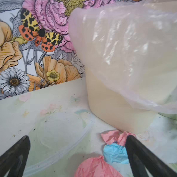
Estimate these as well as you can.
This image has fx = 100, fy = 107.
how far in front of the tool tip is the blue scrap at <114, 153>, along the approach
83mm.
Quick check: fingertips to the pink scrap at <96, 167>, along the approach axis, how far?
53mm.
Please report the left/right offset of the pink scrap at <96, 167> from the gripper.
Right: 39mm.
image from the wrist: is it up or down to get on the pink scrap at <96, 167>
Down.
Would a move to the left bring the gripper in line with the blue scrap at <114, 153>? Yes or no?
No.
